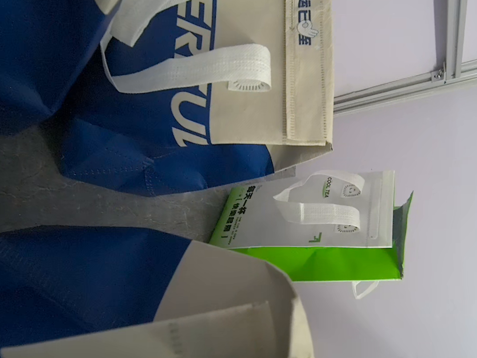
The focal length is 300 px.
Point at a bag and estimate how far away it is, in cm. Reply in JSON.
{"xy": [336, 237], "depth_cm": 37.2}
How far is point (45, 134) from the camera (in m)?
0.279
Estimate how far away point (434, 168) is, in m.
0.709
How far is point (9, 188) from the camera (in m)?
0.252
